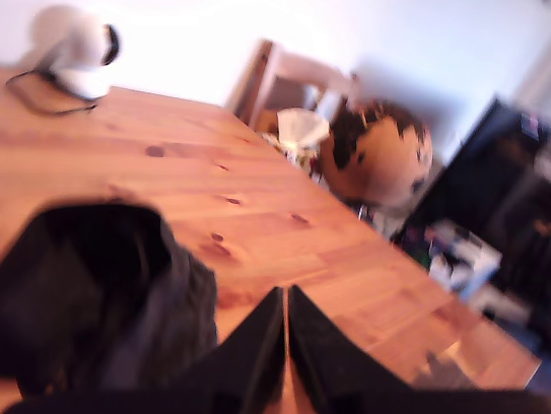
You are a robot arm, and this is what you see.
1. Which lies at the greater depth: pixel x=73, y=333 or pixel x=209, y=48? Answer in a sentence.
Pixel x=209, y=48, it's more distant.
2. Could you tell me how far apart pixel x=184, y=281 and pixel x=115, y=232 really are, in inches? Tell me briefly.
Looks like 2.8 inches.
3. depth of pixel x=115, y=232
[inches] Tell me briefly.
13.9 inches or so.
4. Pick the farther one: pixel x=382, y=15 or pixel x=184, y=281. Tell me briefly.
Pixel x=382, y=15, I'd say.
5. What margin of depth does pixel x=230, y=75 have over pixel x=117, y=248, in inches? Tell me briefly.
Close to 24.5 inches.
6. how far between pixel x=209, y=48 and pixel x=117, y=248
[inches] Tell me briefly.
~25.3 inches
